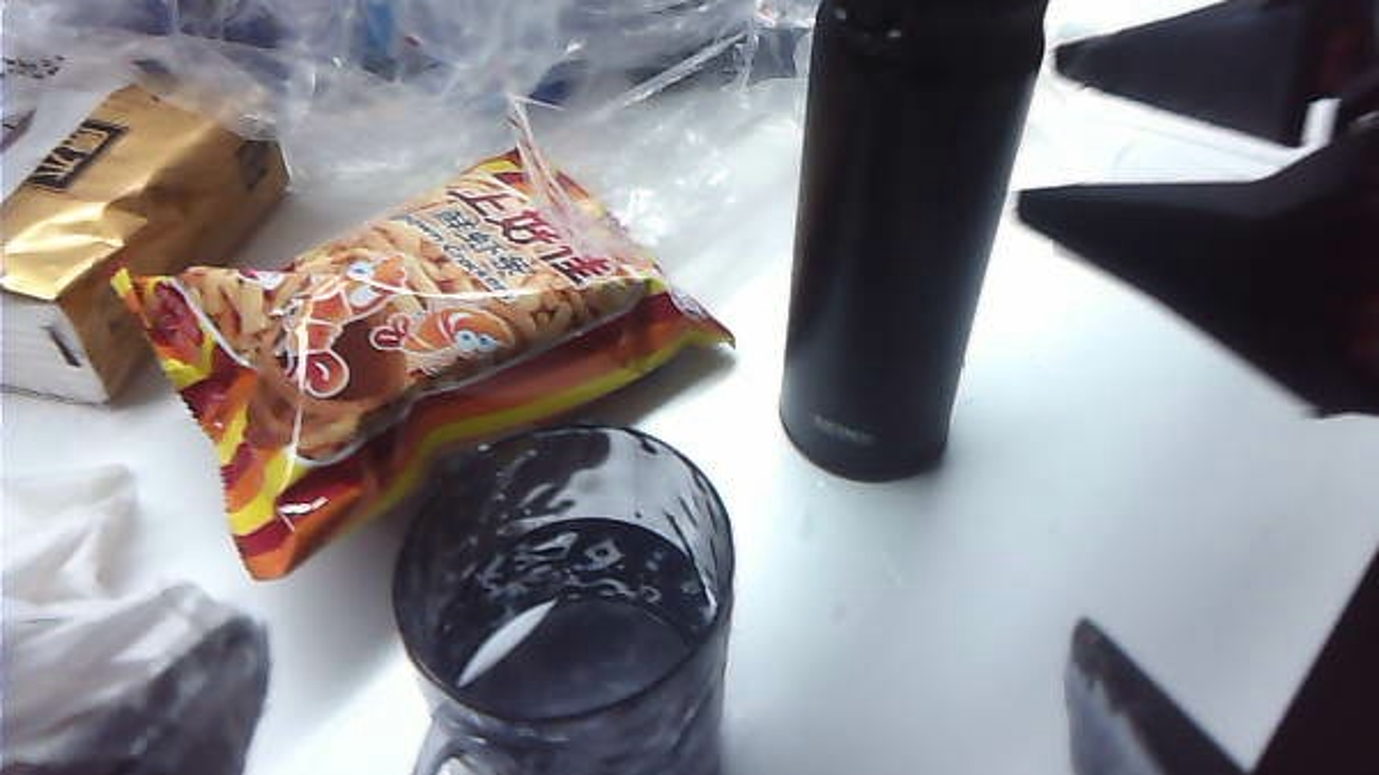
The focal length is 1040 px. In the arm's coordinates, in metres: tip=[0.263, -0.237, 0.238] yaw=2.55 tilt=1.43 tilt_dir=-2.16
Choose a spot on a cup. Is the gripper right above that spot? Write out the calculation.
Cup: pixel (564, 573)
Where the gripper would land: below the picture
Gap right in the picture ≈ -0.047 m
Gap up in the picture ≈ 0.122 m
Picture right, in the arm's axes = (cos(yaw), sin(yaw)) = (cos(2.55), sin(2.55)) = (-0.830, 0.558)
Picture up, in the arm's axes = (-sin(yaw), cos(yaw)) = (-0.558, -0.830)
Move = gap right × picture right + gap up × picture up = -0.047 × (-0.830, 0.558) + 0.122 × (-0.558, -0.830) = (-0.029, -0.127) m
Goal = tip + move = (0.263, -0.237) + (-0.029, -0.127) = (0.234, -0.364) m
Distance to move = √((-0.029)² + (-0.127)²) = 0.130 m
Lined up (within 0.02 m)? 0.130 ≥ 0.02, so no
